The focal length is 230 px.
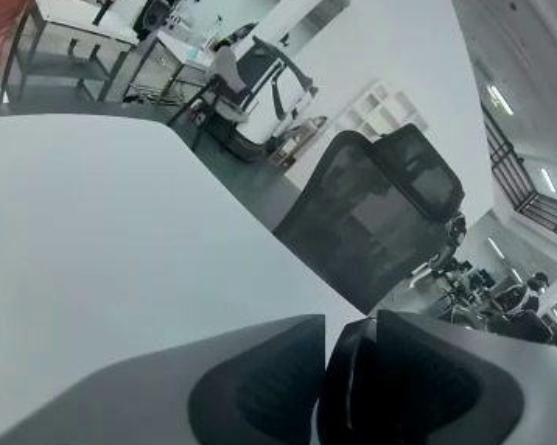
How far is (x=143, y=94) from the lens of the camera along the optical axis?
2173 millimetres

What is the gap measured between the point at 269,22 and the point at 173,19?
2.796 metres

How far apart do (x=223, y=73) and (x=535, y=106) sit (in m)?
8.087

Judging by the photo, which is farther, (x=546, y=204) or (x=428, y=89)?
(x=546, y=204)

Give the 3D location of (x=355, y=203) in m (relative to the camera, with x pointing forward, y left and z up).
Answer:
(0.686, -0.231, 0.058)

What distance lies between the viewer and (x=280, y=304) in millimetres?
370

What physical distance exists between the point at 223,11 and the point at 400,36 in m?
4.987

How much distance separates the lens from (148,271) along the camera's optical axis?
27.8 cm

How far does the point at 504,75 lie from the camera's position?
12.940ft

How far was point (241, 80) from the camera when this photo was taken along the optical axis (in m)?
2.046

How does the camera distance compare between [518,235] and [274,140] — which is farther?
[518,235]

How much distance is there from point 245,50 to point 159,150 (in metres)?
2.209

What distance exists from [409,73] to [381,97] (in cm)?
58.2

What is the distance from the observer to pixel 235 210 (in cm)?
46.0

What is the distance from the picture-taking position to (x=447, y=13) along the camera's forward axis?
209.7 cm

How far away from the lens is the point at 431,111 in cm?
270.6

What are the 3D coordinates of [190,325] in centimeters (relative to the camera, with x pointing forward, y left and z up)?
(26.4, 10.1, -11.5)

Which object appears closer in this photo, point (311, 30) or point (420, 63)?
point (420, 63)

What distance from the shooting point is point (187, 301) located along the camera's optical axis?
0.933 ft

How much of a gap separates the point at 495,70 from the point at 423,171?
316.04 inches

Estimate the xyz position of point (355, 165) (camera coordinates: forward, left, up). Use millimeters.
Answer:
(658, -223, 169)
